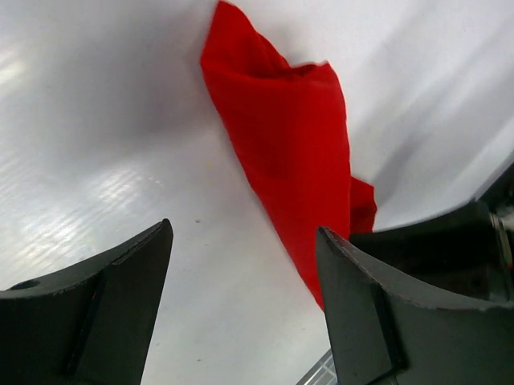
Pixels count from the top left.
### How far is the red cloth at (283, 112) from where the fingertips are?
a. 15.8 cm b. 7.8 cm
b.

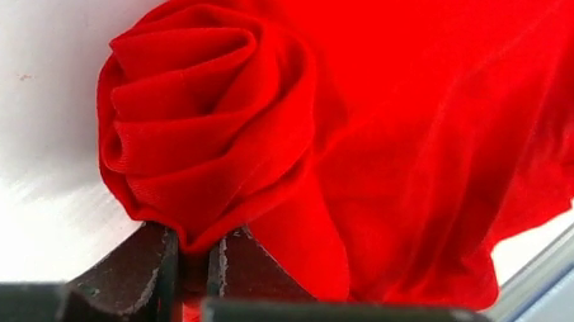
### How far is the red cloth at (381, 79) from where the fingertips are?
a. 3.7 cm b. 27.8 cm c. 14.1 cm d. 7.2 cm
d.

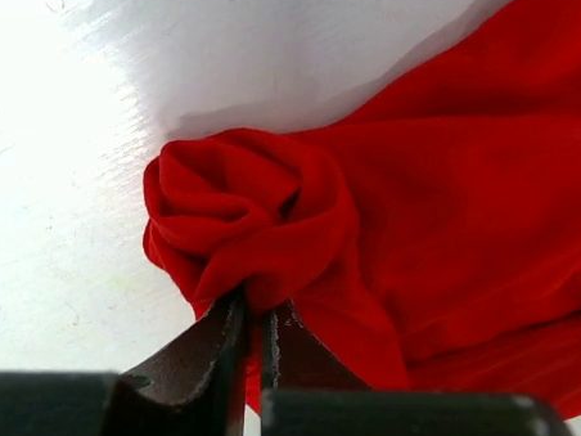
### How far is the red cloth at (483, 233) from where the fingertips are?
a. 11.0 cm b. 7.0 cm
b.

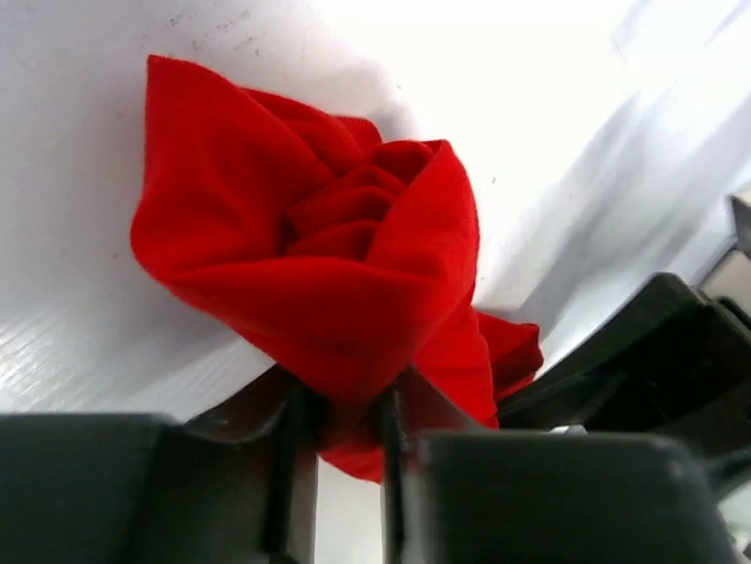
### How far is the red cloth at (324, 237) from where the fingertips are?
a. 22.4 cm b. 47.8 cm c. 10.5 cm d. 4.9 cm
d.

